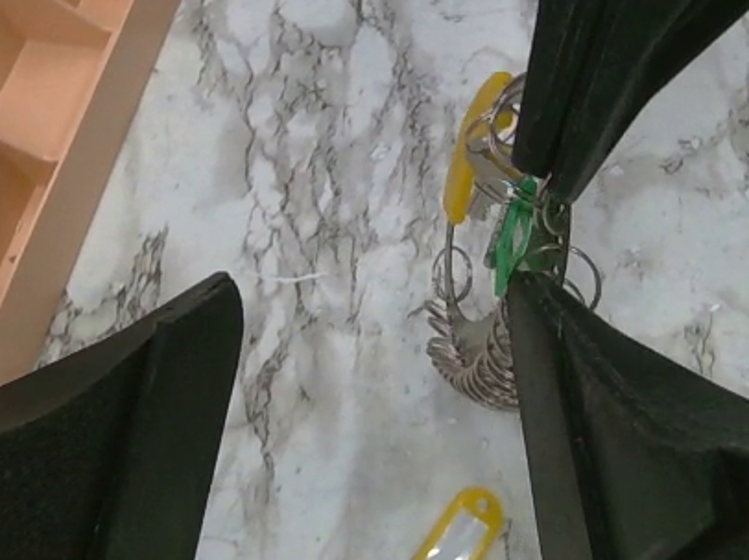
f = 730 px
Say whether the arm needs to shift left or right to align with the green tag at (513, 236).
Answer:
Pretty sure it's right.
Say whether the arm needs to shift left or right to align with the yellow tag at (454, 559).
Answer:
Pretty sure it's right.
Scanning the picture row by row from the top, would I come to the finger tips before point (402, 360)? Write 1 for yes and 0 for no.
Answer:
1.
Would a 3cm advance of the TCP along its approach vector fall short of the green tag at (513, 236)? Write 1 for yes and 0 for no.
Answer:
0
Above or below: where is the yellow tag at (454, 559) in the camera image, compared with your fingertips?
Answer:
The yellow tag at (454, 559) appears below the fingertips in the camera image.
